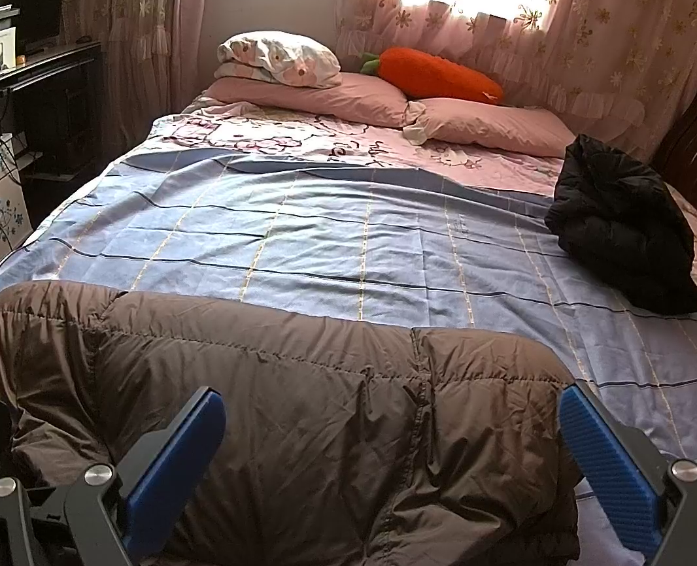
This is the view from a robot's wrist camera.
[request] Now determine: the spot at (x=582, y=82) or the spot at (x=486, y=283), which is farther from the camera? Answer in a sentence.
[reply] Out of the spot at (x=582, y=82) and the spot at (x=486, y=283), the one further from the camera is the spot at (x=582, y=82).
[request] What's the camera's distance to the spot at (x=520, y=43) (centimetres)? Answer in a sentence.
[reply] The picture puts the spot at (x=520, y=43) at a depth of 117.2 cm.
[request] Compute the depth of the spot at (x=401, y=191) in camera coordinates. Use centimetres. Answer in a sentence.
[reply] The distance from the camera to the spot at (x=401, y=191) comes out to 75.4 cm.
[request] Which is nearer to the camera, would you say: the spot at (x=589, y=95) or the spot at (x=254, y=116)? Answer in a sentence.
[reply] Of the two, the spot at (x=589, y=95) and the spot at (x=254, y=116), the one nearest the camera is the spot at (x=254, y=116).
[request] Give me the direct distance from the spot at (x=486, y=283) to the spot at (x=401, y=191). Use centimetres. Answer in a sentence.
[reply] The spot at (x=486, y=283) and the spot at (x=401, y=191) are 27.7 cm apart.
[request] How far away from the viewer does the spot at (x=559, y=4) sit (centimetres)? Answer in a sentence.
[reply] Seen from the camera, the spot at (x=559, y=4) lies at a depth of 104.5 cm.
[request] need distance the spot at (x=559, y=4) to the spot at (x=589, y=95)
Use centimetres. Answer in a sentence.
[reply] Going straight from the spot at (x=559, y=4) to the spot at (x=589, y=95) covers 38.9 cm.
